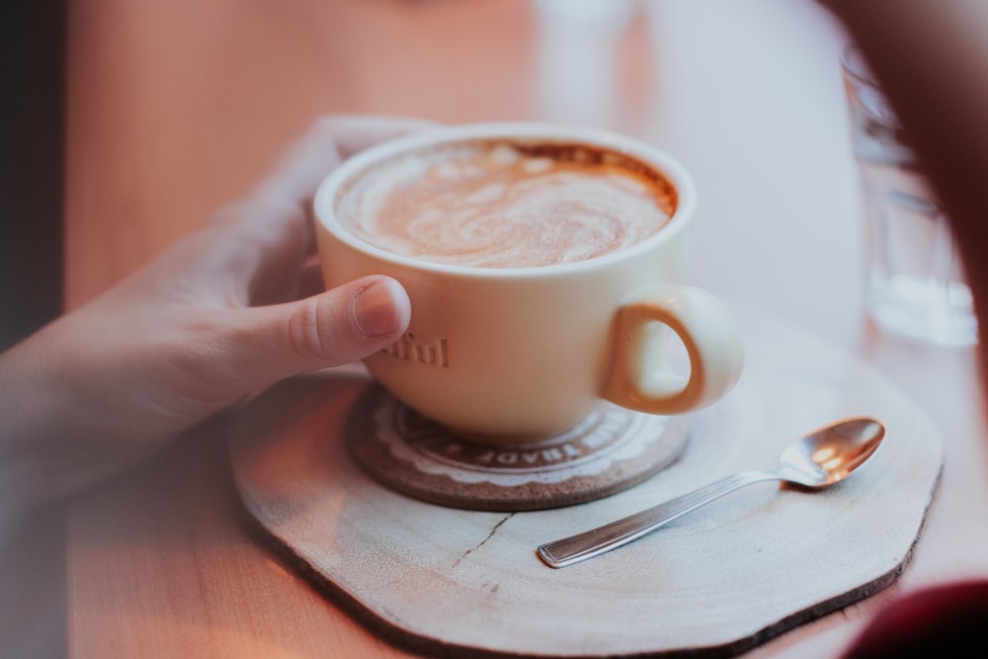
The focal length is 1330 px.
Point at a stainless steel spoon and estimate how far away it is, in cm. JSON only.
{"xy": [793, 467], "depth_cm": 37.5}
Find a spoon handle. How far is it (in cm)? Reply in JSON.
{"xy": [641, 521], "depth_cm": 35.7}
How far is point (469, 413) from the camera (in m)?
0.38
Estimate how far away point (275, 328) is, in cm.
36.9
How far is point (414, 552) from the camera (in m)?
0.35
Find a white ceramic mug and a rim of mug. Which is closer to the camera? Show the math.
White ceramic mug: at (542, 312), depth ≈ 35.1 cm
Rim of mug: at (508, 133), depth ≈ 44.3 cm
Compare the depths: 35.1 < 44.3
Closer: white ceramic mug
